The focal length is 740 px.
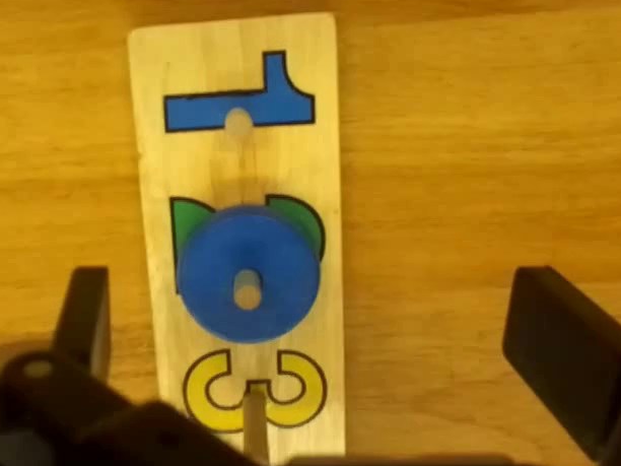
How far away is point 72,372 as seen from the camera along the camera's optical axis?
0.357ft

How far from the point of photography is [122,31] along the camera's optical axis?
194 millimetres

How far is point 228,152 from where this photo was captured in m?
0.198

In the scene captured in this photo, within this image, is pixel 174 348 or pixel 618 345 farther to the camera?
pixel 174 348

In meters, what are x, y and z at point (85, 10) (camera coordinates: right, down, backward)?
(-0.060, -0.060, -0.191)

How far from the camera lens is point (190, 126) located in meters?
0.196

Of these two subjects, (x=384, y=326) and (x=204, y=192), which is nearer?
(x=204, y=192)

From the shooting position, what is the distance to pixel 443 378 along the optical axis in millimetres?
233

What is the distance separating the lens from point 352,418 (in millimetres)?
235

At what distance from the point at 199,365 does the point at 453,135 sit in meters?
0.096

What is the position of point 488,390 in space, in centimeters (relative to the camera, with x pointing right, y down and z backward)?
(5.2, 4.7, -23.6)

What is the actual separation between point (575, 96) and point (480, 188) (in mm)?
33

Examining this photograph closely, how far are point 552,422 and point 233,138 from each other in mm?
130

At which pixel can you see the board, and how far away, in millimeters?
(180, 168), 199 millimeters

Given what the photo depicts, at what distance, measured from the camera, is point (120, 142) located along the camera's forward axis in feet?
0.665

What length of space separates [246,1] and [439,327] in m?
0.109

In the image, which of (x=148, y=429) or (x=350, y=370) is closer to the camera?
(x=148, y=429)

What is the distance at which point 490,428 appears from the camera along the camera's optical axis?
0.787 ft
